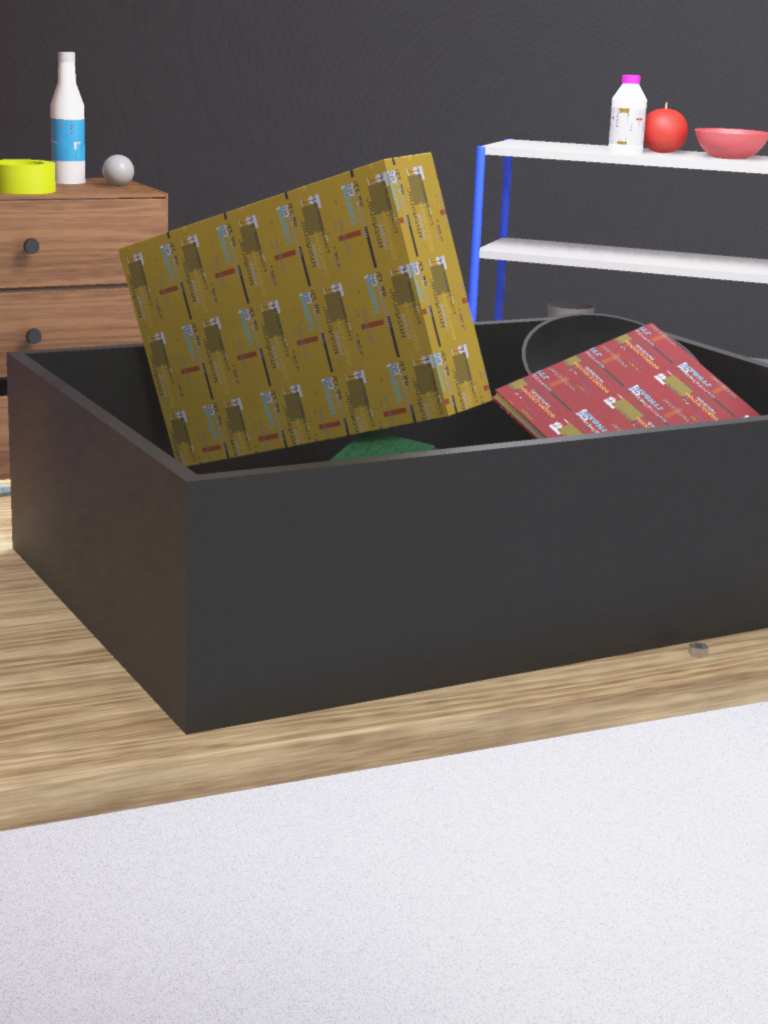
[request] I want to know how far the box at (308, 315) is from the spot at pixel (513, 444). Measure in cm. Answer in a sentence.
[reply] The straight-line distance between the box at (308, 315) and the spot at pixel (513, 444) is 21.4 cm.
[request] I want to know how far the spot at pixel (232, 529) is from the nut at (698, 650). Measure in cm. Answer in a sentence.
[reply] The straight-line distance between the spot at pixel (232, 529) and the nut at (698, 650) is 38.7 cm.
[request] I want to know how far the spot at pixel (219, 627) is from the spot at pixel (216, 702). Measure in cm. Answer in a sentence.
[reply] The straight-line distance between the spot at pixel (219, 627) and the spot at pixel (216, 702) is 5.2 cm.
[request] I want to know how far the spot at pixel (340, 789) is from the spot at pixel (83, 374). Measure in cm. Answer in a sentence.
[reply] The straight-line distance between the spot at pixel (340, 789) and the spot at pixel (83, 374) is 120.0 cm.
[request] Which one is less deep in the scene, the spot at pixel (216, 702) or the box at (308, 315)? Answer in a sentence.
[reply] Weighing the spot at pixel (216, 702) against the box at (308, 315) for camera distance, the nearer is the spot at pixel (216, 702).
